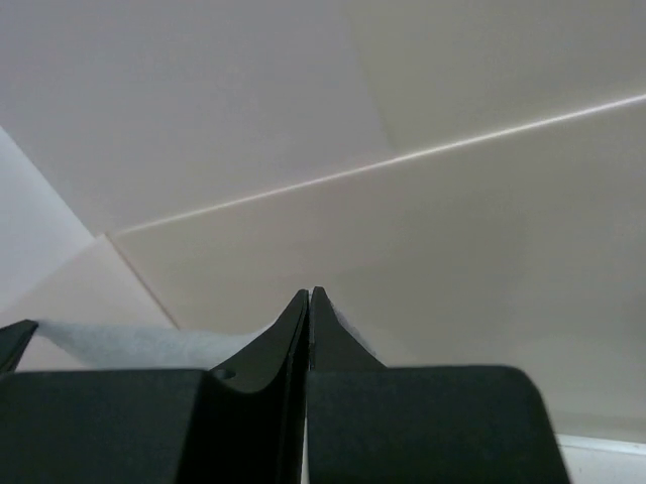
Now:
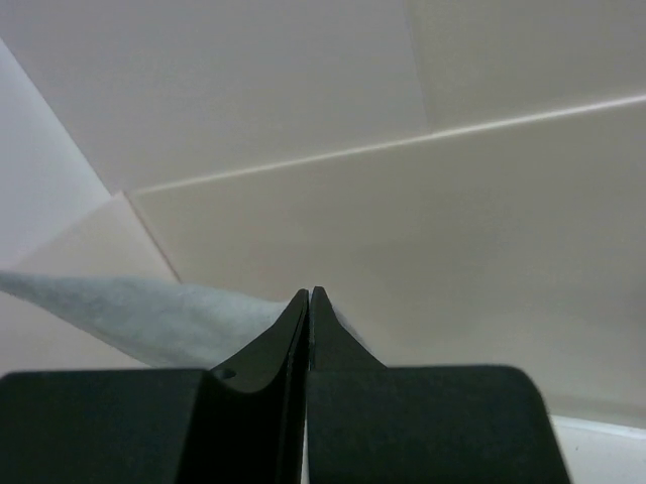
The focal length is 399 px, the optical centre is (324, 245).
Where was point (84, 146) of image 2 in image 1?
[64, 192]
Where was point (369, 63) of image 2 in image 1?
[324, 93]
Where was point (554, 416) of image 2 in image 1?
[560, 435]
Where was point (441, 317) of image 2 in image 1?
[429, 340]
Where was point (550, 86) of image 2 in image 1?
[504, 104]
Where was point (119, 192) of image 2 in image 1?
[102, 234]
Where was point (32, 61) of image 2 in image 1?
[6, 114]
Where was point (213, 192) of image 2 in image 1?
[191, 229]
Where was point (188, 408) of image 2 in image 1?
on the gripper
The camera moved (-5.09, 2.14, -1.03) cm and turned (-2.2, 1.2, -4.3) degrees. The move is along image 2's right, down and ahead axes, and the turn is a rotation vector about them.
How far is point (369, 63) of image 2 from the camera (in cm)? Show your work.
Match in image 1: (324, 93)
Lens distortion: small
Without the rotation = (324, 93) rotated by (2.2, -1.2, 4.3) degrees = (328, 75)
Shift in x = 328 − 369 = -41 px
Pixels from centre = 328 − 324 = 4 px
Depth = (focal length × move right − pixels from centre × move ahead) ÷ shift = (399 × (-5.09) − 4 × (-1.03)) ÷ (-41) = (-2030.91 − (-4.12)) ÷ (-41) = -2026.79 ÷ (-41) = 49.4 cm
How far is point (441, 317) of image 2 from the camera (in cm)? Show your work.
Match in image 1: (429, 340)
Lens distortion: small
Without the rotation = (429, 340) rotated by (2.2, -1.2, 4.3) degrees = (413, 331)
Shift in x = 413 − 441 = -28 px
Pixels from centre = 413 − 324 = 89 px
Depth = (focal length × move right − pixels from centre × move ahead) ÷ shift = (399 × (-5.09) − 89 × (-1.03)) ÷ (-28) = (-2030.91 − (-91.67)) ÷ (-28) = -1939.24 ÷ (-28) = 69.3 cm
